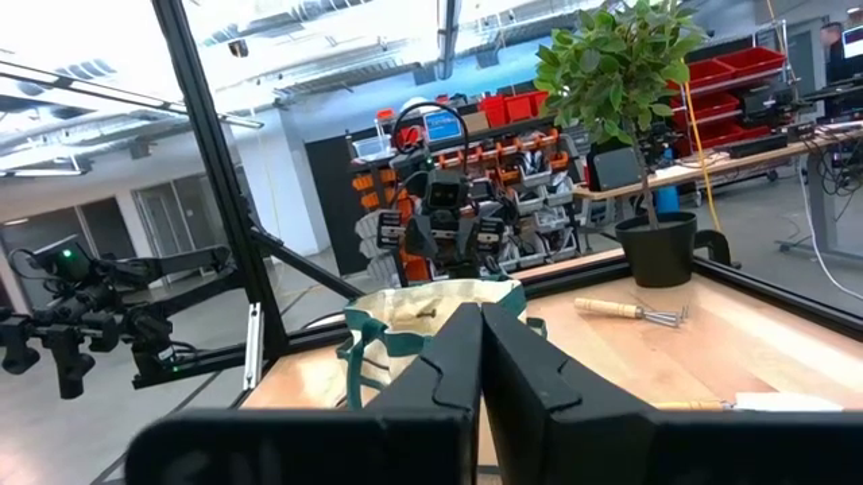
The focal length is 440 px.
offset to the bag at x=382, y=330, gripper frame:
56 mm to the left / 150 mm down / 238 mm forward
